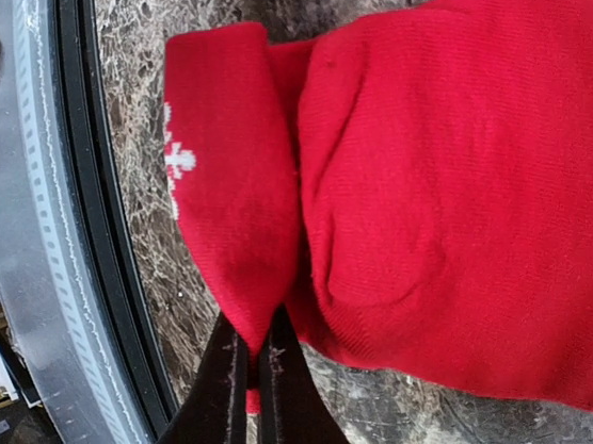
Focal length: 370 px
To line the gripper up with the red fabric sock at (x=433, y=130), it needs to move 3.0 cm to the right.
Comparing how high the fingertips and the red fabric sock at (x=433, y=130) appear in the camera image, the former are lower.
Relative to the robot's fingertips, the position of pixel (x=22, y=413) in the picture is lower.
